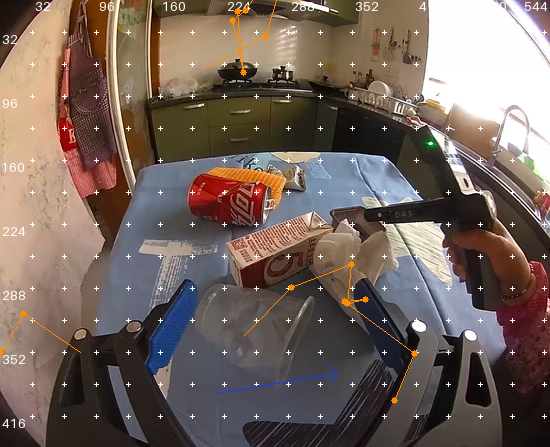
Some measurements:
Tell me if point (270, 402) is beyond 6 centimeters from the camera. Yes.
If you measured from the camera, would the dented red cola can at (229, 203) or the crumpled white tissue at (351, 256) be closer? The crumpled white tissue.
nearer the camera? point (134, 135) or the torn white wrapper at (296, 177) The torn white wrapper at (296, 177).
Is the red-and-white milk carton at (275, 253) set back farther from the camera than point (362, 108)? No.
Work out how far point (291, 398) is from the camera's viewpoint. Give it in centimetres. ~13.8 centimeters.
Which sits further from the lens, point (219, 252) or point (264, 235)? Point (219, 252).
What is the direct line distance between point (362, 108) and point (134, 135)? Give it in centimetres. ~130.3 centimeters.
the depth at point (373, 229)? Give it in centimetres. ~28.4 centimeters.
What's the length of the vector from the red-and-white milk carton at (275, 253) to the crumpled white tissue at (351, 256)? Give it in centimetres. ~7.2 centimeters.
